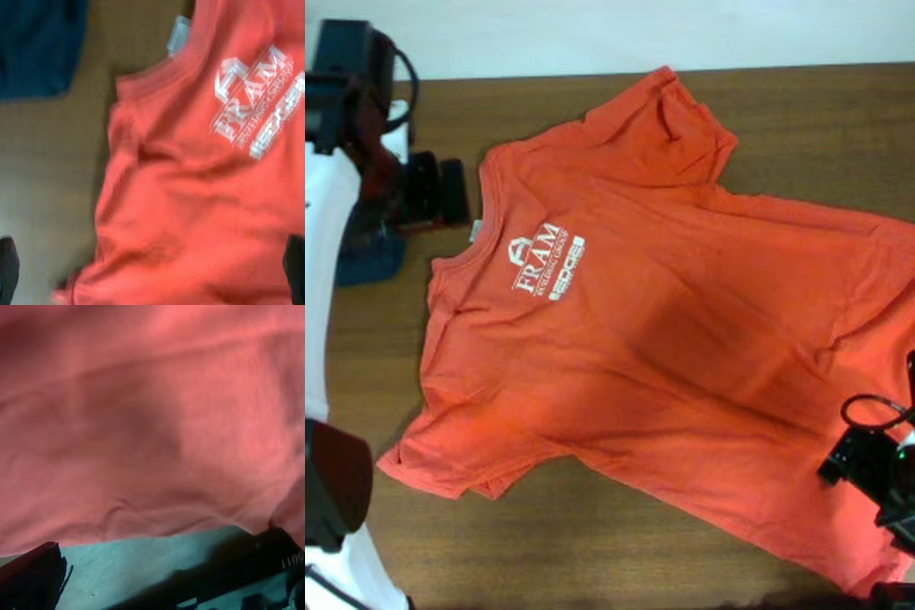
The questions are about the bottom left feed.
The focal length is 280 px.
(1) Give me the range from the camera to the hem seen at (170, 527). Tell me briefly.
Solution: Roughly 7.8 in from the viewpoint.
(2) Find the left/right offset of the hem seen at (170, 527) relative to the tips of the gripper. Tell me briefly.
Solution: That's 0.4 in left.
